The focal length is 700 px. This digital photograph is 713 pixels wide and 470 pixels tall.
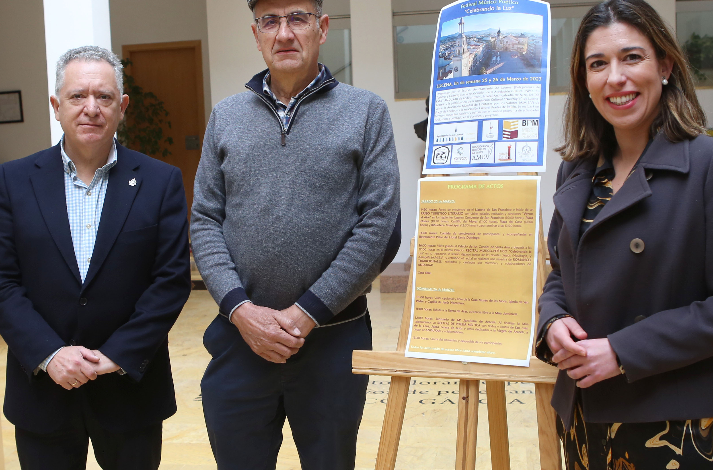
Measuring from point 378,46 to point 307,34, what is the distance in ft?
17.4

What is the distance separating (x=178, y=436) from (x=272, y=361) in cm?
198

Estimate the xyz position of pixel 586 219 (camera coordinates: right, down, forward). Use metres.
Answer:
(0.47, -0.03, 1.45)

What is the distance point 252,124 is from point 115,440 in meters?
0.92

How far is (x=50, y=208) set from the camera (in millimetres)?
1810

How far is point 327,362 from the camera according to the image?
186cm

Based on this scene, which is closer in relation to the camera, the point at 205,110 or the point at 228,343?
the point at 228,343

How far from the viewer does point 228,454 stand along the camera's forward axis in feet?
6.19

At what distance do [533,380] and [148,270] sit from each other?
3.40 ft

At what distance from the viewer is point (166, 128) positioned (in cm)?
885

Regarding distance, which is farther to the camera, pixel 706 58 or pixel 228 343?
pixel 706 58

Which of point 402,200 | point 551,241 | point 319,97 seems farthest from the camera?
point 402,200

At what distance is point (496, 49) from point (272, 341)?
94 cm

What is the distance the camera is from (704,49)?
27.5ft

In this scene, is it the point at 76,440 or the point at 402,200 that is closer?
the point at 76,440

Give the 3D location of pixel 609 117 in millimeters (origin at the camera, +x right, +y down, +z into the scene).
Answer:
(512, -239, 1412)

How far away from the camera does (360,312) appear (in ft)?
6.35

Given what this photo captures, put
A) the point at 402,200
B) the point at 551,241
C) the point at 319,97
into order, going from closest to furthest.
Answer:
the point at 551,241
the point at 319,97
the point at 402,200

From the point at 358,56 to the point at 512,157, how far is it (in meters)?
5.51

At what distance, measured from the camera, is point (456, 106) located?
6.02ft

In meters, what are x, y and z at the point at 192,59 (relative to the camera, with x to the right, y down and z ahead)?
(-2.09, -2.23, 8.72)

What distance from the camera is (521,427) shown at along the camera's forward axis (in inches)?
139

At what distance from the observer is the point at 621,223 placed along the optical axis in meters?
1.35
